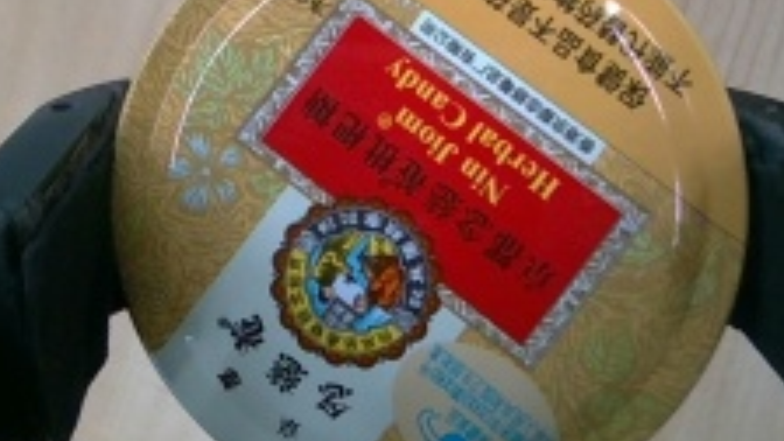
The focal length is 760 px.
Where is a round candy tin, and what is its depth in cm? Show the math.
Pixel: (432, 162)
Edge pixels: (117, 204), (743, 204)
Size in pixels = 743 - 117 = 626 px
Actual size: about 7.0 cm
Depth = focal length * actual size / size in pixels = 760 * 7.0 / 626 = 8.5 cm
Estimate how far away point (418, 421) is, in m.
0.084
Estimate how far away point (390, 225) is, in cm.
8.3
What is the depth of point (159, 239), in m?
0.087
